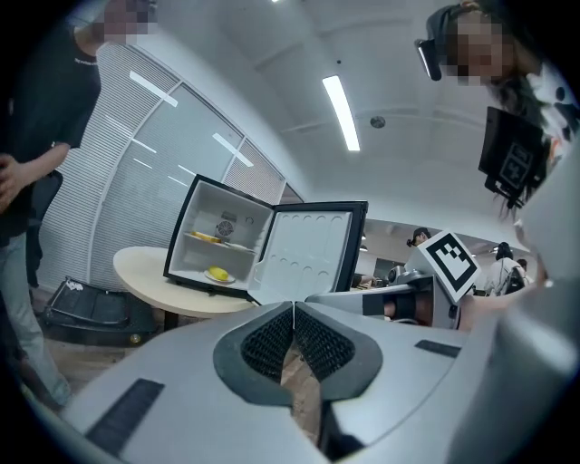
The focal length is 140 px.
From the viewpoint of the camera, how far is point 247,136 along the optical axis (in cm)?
164.2

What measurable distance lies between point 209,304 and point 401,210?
2.99 metres

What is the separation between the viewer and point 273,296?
1.533 ft

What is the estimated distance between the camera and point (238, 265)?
73.1cm

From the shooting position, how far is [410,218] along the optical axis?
6.683 feet

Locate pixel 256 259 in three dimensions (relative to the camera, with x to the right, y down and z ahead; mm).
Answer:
(-170, 132, 638)

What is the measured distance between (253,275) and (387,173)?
10.202 ft

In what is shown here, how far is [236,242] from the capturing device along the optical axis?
756 millimetres

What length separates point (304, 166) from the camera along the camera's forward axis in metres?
2.88

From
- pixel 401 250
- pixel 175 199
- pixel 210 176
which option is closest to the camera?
pixel 175 199

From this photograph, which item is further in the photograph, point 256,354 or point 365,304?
point 365,304

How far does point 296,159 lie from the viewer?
2.62 metres

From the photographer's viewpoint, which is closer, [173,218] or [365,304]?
[365,304]

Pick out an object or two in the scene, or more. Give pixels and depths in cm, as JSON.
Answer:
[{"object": "corn", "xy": [218, 274], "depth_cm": 54.9}]

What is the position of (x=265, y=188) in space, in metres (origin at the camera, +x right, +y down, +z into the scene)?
(-0.427, -0.716, 2.132)

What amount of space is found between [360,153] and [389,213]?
1.37 meters

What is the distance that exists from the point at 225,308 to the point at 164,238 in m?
1.23

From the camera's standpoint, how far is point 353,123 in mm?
1404
